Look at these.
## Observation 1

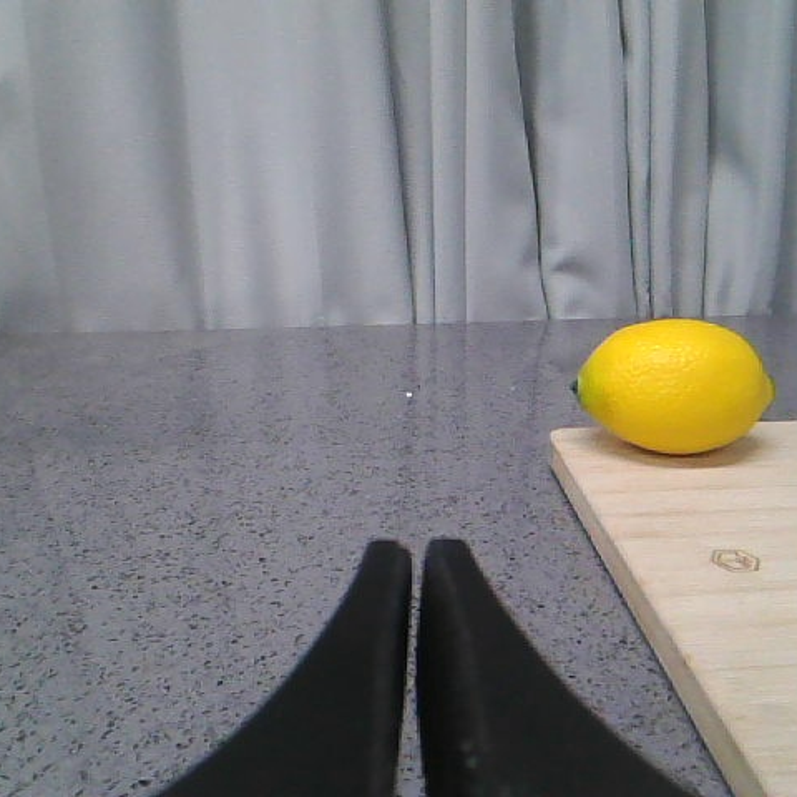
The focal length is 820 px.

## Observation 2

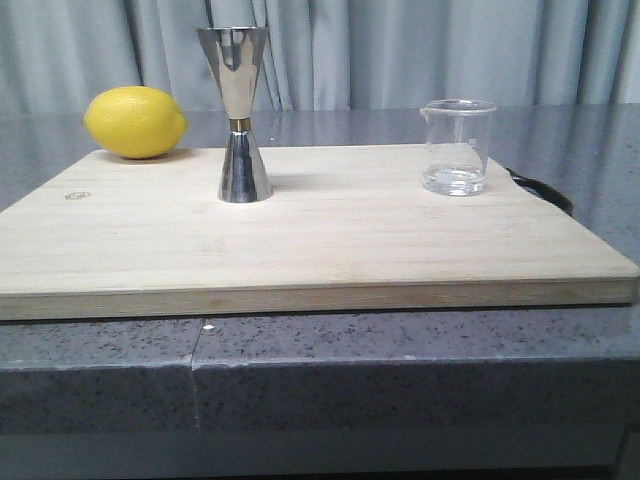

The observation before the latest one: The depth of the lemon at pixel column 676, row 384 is 0.365 metres.
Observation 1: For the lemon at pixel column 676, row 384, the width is 0.076 metres.
